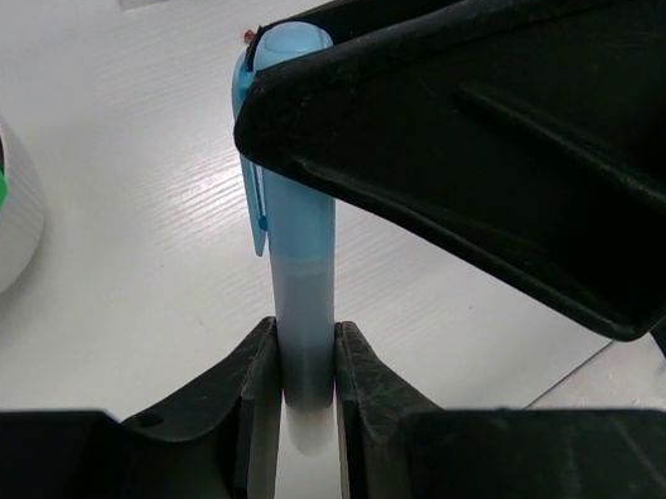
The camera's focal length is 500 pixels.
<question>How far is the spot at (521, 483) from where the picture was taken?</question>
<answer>Around 3.1 centimeters.</answer>
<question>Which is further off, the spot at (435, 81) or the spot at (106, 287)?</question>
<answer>The spot at (106, 287).</answer>
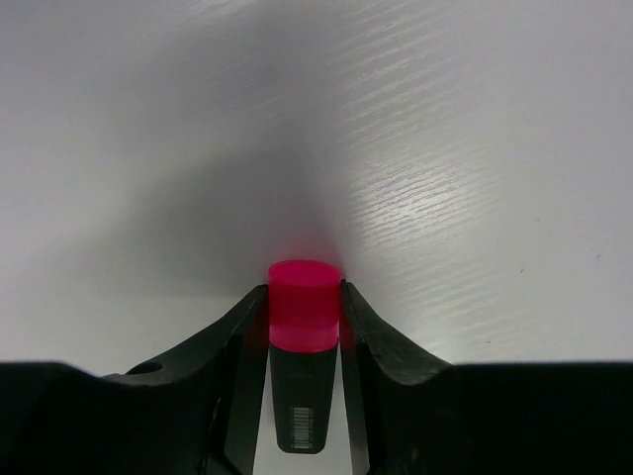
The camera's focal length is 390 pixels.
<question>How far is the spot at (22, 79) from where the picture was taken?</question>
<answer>Around 11.1 centimeters.</answer>
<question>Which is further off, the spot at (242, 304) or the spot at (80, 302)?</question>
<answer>The spot at (80, 302).</answer>
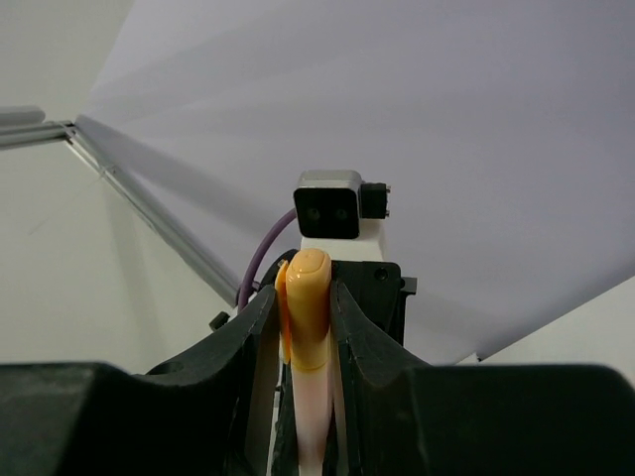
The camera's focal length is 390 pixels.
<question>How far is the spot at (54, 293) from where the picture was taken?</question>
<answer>Around 104.7 centimeters.</answer>
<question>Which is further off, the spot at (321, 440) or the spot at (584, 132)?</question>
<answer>The spot at (584, 132).</answer>
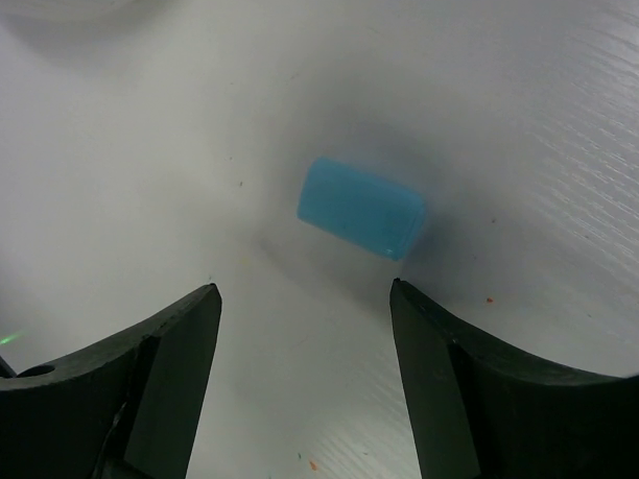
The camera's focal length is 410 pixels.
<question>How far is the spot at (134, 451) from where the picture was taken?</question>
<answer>Around 8.0 centimeters.</answer>
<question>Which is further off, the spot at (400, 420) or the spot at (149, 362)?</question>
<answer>The spot at (400, 420).</answer>
